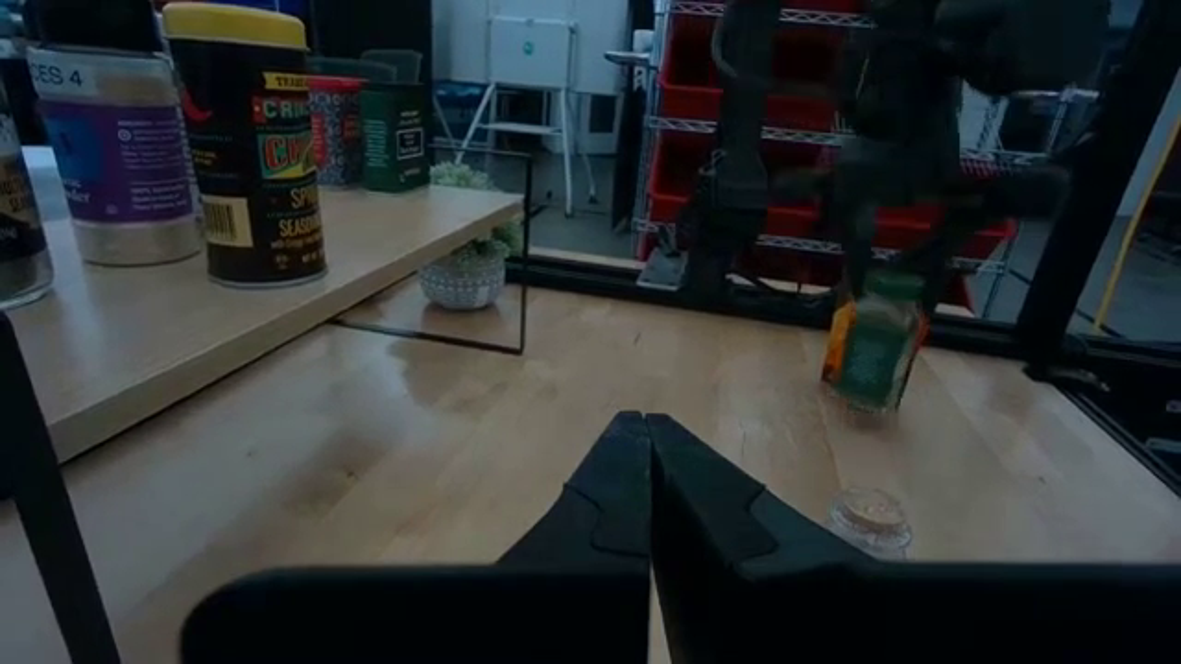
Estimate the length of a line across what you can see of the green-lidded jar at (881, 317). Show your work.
Physical size ≈ 11.3 cm
Opposite edges: (850, 401), (899, 272)
Size in pixels = √((899 - 850)² + (401 - 272)²) = 138 px
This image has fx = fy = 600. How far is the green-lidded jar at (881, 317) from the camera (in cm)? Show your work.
Distance = focal length · physical size / size in pixels = 600 · 11.3 / 138 = 49.1 cm
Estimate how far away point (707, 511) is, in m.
0.069
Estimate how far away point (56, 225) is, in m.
0.311
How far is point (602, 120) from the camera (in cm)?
424.2
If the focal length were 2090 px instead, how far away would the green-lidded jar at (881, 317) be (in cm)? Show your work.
Distance = focal length · physical size / size in pixels = 2090 · 11.3 / 138 = 171.1 cm
